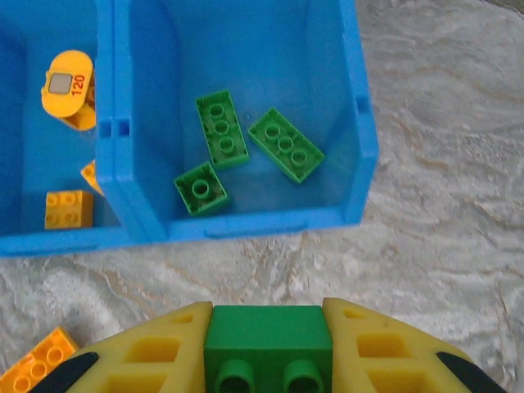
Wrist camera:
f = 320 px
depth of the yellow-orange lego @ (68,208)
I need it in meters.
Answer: The distance between the lens and the yellow-orange lego @ (68,208) is 0.271 m.
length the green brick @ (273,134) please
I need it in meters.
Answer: Measured end to end, the green brick @ (273,134) is approximately 0.064 m.
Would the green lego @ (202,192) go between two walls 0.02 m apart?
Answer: no
